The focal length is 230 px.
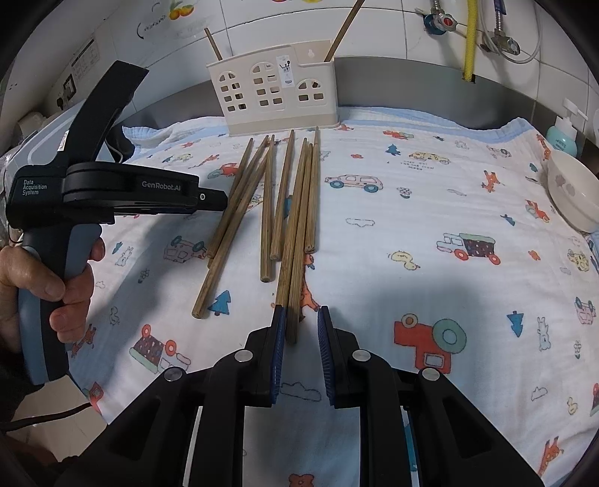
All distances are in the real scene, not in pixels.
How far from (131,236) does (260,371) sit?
24.0 cm

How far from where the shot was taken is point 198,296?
0.483 feet

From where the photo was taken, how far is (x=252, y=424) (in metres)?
0.094

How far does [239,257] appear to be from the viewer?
0.557ft

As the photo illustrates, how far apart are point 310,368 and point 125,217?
0.305 meters

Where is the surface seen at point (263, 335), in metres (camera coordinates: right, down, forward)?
(-0.015, 0.035, 0.094)

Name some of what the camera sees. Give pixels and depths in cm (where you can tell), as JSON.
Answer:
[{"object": "blue soap bottle", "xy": [563, 135]}, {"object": "white bowl", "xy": [572, 191]}, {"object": "holder", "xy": [277, 97], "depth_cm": 28.7}]

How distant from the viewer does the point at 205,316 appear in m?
0.141

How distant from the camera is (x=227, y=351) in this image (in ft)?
0.405

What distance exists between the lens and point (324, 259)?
157 mm

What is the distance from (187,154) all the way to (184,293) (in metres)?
0.302

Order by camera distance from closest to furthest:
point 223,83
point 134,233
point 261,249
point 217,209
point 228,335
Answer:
point 228,335 → point 261,249 → point 217,209 → point 134,233 → point 223,83

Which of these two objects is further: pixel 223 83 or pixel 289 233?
pixel 223 83

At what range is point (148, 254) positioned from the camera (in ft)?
0.632

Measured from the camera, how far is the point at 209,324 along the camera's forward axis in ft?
0.449

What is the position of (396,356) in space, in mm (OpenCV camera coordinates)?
(52, 54, 107)

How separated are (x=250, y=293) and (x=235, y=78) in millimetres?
321
